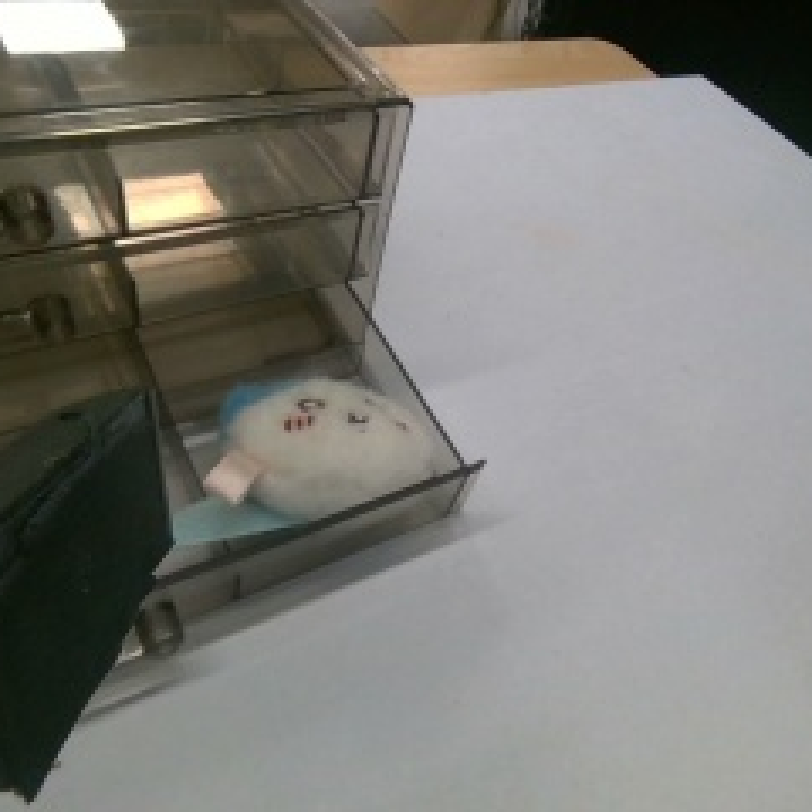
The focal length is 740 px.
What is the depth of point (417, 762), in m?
0.19
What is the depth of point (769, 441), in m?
0.30
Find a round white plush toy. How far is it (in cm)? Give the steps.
Pixel: (326, 444)
Edge pixels: (228, 448), (431, 448)
Span in the image = 431 − 228 = 203 px
True span ≈ 6.1 cm
Distance from the camera = focal length × true span / span in the image = 740 × 6.1 / 203 = 22.2 cm
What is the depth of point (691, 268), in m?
0.38
